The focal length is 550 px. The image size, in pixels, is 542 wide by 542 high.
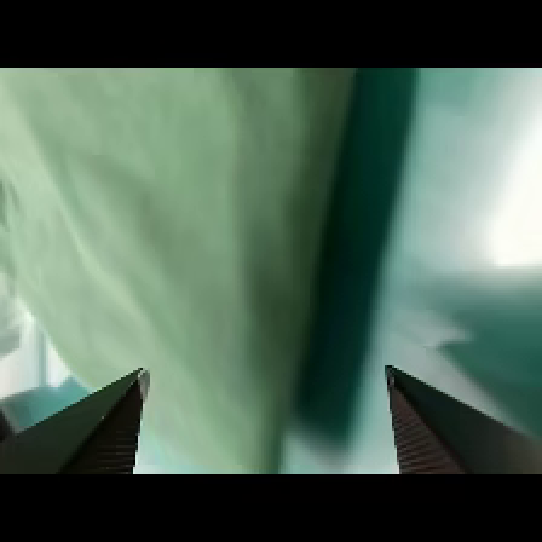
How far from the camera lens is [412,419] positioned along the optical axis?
0.467ft

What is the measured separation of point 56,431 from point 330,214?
0.107 m

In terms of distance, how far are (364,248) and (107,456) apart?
0.100m

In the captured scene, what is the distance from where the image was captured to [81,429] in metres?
0.125

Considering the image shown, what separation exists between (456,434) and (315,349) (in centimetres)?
8.7

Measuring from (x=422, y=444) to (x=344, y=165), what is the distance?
85 millimetres

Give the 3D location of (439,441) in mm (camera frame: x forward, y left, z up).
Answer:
(127, -46, -32)

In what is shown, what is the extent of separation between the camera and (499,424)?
4.82 inches

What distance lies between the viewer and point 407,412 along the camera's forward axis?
5.70 inches

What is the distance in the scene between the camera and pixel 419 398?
140mm

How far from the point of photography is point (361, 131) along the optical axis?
0.165 meters

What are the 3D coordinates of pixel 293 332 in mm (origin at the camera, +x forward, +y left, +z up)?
(203, -21, -12)

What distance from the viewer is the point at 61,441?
11.9cm

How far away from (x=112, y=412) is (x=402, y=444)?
0.078 metres

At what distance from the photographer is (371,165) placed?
166 millimetres

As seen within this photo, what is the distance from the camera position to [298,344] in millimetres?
205

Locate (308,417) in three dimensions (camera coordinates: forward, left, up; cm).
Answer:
(21.9, -2.9, -4.6)
